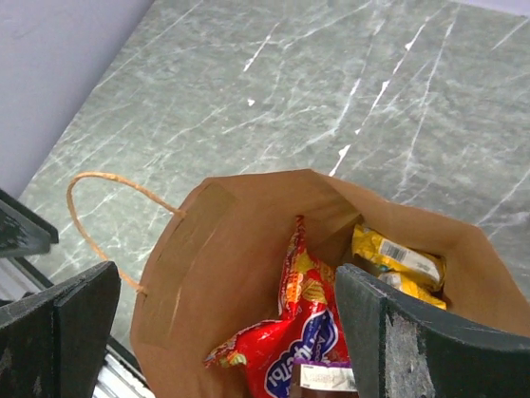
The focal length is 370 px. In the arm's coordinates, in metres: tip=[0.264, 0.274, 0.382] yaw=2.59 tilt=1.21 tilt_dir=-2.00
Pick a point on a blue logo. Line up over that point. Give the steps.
Blue logo: pixel (310, 343)
Where the gripper would land: (315, 314)
Error right in the picture ~ -0.007 m
Error up in the picture ~ -0.028 m
Picture right, in the arm's axes = (cos(yaw), sin(yaw)) = (cos(2.59), sin(2.59)) = (-0.852, 0.524)
Picture up, in the arm's axes = (-sin(yaw), cos(yaw)) = (-0.524, -0.852)
Move = error right * picture right + error up * picture up = -0.007 * (-0.852, 0.524) + (-0.028) * (-0.524, -0.852) = (0.021, 0.020) m
New position = tip + move = (0.264, 0.274) + (0.021, 0.020) = (0.285, 0.294) m
Length of the move = sqrt(0.021**2 + 0.020**2) = 0.029 m
Already lined up (within 0.02 m)? 0.029 >= 0.02, so no
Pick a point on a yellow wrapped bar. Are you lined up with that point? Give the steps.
Yellow wrapped bar: pixel (397, 259)
Where the gripper would land: (315, 314)
Error right in the picture ~ 0.089 m
Error up in the picture ~ 0.063 m
Picture right, in the arm's axes = (cos(yaw), sin(yaw)) = (cos(2.59), sin(2.59)) = (-0.852, 0.524)
Picture up, in the arm's axes = (-sin(yaw), cos(yaw)) = (-0.524, -0.852)
Move = error right * picture right + error up * picture up = 0.089 * (-0.852, 0.524) + 0.063 * (-0.524, -0.852) = (-0.109, -0.007) m
New position = tip + move = (0.264, 0.274) + (-0.109, -0.007) = (0.155, 0.267) m
Length of the move = sqrt((-0.109)**2 + (-0.007)**2) = 0.109 m
Lined up (within 0.02 m)? 0.109 >= 0.02, so no
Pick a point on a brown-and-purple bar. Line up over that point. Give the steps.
Brown-and-purple bar: pixel (324, 388)
Where the gripper would land: (315, 314)
Error right in the picture ~ 0.006 m
Error up in the picture ~ -0.068 m
Picture right, in the arm's axes = (cos(yaw), sin(yaw)) = (cos(2.59), sin(2.59)) = (-0.852, 0.524)
Picture up, in the arm's axes = (-sin(yaw), cos(yaw)) = (-0.524, -0.852)
Move = error right * picture right + error up * picture up = 0.006 * (-0.852, 0.524) + (-0.068) * (-0.524, -0.852) = (0.031, 0.061) m
New position = tip + move = (0.264, 0.274) + (0.031, 0.061) = (0.295, 0.335) m
Length of the move = sqrt(0.031**2 + 0.061**2) = 0.068 m
Already lined up (within 0.02 m)? 0.068 >= 0.02, so no
